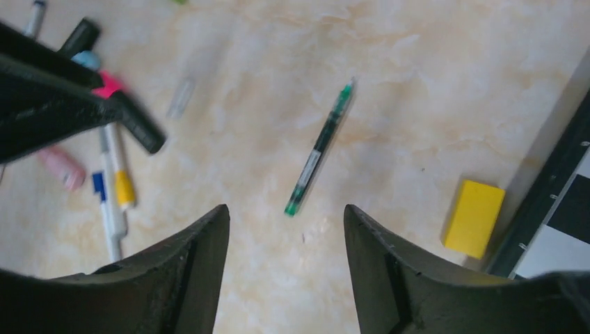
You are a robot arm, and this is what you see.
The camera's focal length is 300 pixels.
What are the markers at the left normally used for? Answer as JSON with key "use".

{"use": "writing or drawing"}

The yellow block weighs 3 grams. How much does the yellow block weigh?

3 grams

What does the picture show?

A gripper's dark fingers are over a mottled beige surface with a green-ended pen between them, more pens and markers at the left, and a yellow block beside a dark-edged object at the right.

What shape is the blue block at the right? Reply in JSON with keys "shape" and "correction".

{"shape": "rectangular", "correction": "the block at the right is yellow, not blue"}

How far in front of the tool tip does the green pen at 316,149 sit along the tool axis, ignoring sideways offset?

0.092 metres

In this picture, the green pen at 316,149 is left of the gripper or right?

right

